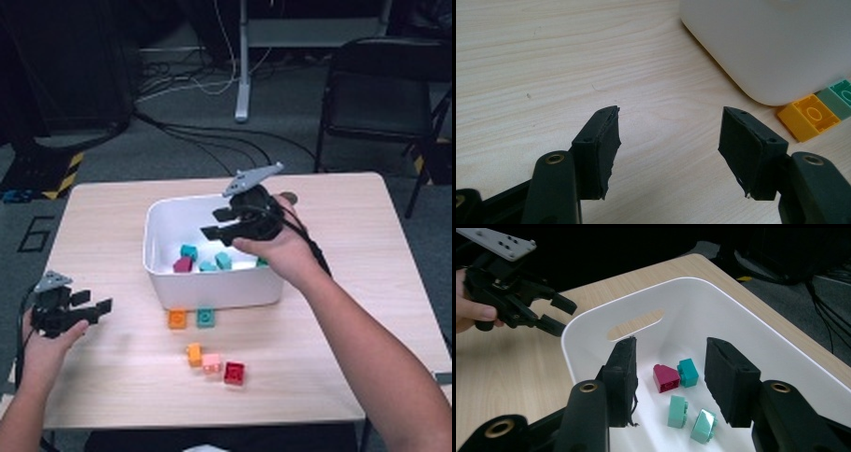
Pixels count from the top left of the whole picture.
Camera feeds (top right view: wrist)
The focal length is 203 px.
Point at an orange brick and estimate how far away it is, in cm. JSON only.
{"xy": [808, 116], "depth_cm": 16.9}
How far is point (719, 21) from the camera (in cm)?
18.5
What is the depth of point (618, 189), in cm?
13.6
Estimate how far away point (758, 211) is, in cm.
14.2
